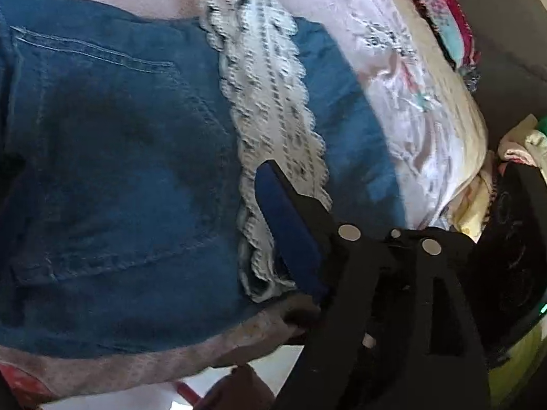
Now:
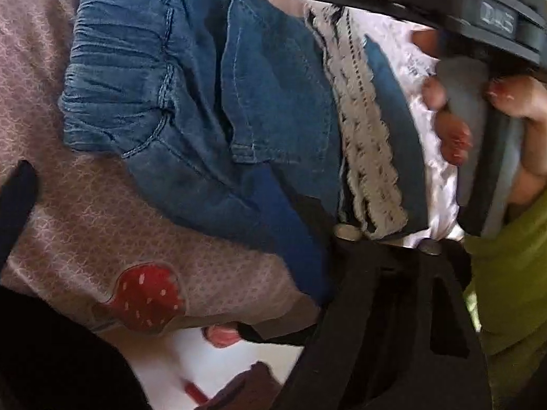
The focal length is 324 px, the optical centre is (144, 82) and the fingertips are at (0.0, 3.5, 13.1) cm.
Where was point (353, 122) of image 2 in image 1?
[262, 147]
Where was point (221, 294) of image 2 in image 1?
[91, 381]
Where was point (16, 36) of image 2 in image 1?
out of view
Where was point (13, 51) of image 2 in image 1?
out of view
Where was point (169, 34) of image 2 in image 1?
out of view
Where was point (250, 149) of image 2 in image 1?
[43, 267]
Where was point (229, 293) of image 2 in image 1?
[100, 379]
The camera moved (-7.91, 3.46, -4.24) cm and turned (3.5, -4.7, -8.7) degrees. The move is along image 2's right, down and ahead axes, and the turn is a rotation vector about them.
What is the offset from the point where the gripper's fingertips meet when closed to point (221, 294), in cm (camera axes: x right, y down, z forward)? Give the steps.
In image 1: (91, 381)
Lens distortion: too large to triangulate
Depth ≈ 13.8 cm
Right of the camera ≈ 4.0 cm
Down from the camera ≈ 11.0 cm
From the fingertips = (right, down, depth) − fingertips = (4.0, 11.0, 13.8) − (0.0, 3.5, 13.1) = (4.0, 7.5, 0.7) cm
Between the fingers? no
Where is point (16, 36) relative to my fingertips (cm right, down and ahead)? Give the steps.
In image 1: out of view, so can't triangulate
Depth ≈ 14.0 cm
Right of the camera ≈ -5.9 cm
Down from the camera ≈ -2.1 cm
From the fingertips = (right, down, depth) − fingertips = (-5.9, -2.1, 14.0) − (0.0, 3.5, 13.1) = (-5.9, -5.6, 0.9) cm
Between the fingers? no
